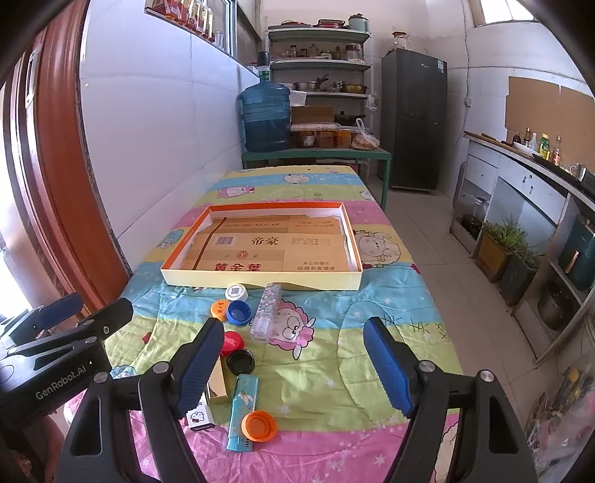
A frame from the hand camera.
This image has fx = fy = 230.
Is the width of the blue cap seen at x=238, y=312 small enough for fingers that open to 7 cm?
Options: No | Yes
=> Yes
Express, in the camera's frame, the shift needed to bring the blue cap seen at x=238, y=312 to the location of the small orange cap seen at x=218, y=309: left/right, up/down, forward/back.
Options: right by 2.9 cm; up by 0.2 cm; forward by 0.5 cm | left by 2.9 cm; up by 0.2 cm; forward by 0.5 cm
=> left by 2.9 cm; up by 0.2 cm; forward by 0.5 cm
